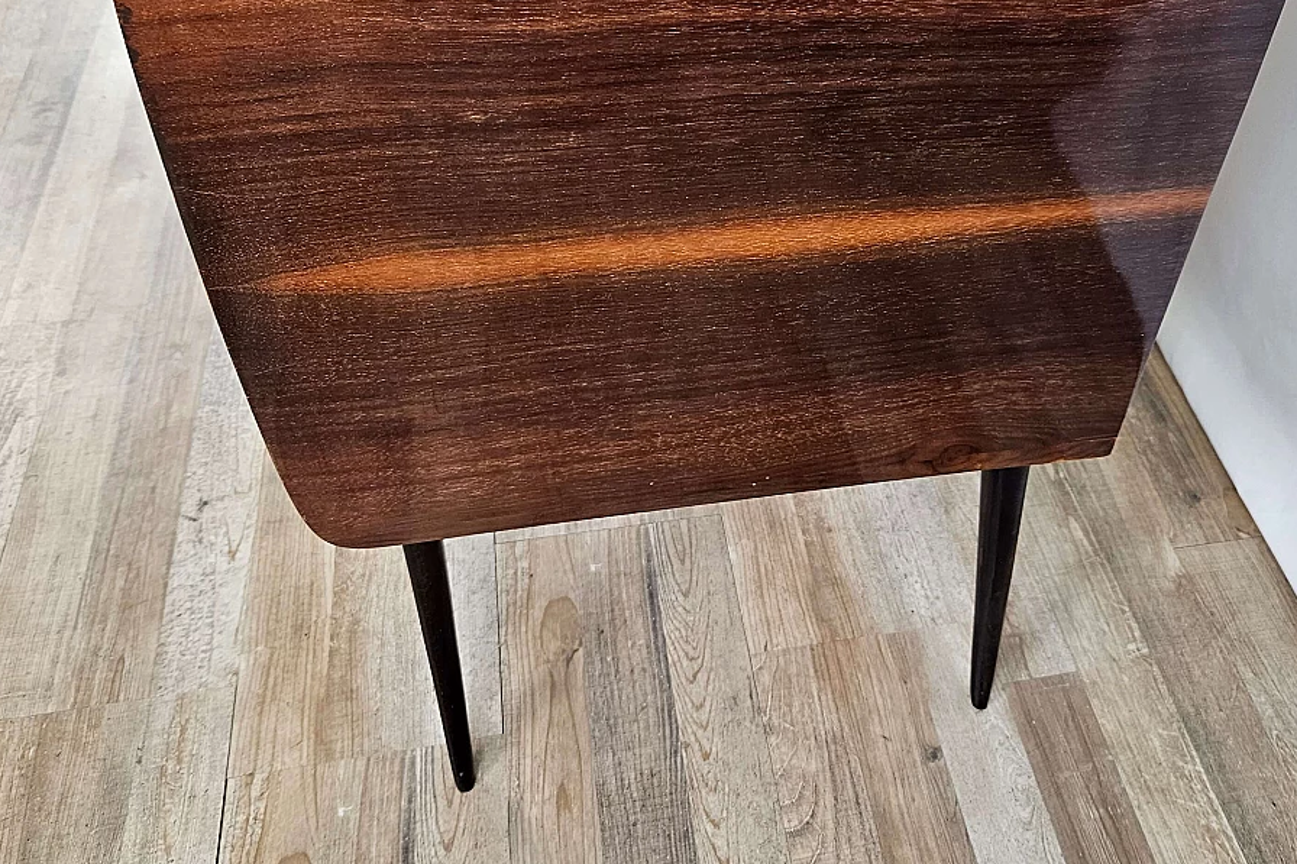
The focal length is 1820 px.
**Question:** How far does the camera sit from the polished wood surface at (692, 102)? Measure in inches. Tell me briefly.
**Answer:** Looks like 30.3 inches.

